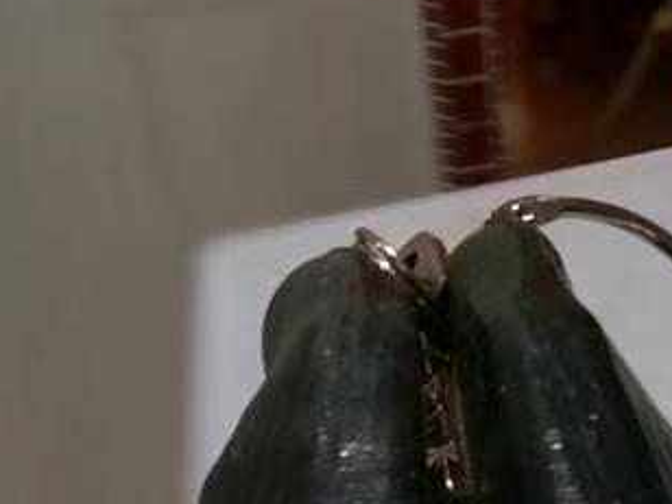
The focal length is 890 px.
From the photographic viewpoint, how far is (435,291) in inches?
3.81

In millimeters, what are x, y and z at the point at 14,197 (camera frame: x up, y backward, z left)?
(60, -989, 354)

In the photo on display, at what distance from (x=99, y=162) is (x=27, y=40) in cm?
14.6

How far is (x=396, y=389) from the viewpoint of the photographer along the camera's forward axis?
6.9cm

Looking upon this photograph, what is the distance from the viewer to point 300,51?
939 mm

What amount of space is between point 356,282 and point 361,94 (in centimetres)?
89.3

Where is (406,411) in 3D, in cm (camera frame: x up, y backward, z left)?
(-1.2, -6.8, -0.6)

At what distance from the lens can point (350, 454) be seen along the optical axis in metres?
0.06

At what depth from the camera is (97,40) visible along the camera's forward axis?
0.93m

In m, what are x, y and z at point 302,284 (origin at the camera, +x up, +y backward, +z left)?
(-0.003, -0.090, 0.003)

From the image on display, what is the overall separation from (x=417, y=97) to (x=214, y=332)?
0.56 metres

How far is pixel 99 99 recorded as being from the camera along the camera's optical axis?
95.1 centimetres

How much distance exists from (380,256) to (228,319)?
15.18 inches

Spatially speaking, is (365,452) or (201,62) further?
(201,62)

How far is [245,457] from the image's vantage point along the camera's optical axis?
0.07 metres

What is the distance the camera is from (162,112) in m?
0.96

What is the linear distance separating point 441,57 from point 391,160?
132mm

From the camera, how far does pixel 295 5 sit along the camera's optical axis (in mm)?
922

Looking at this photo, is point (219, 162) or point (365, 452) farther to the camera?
point (219, 162)

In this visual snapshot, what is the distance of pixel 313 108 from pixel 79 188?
274 millimetres
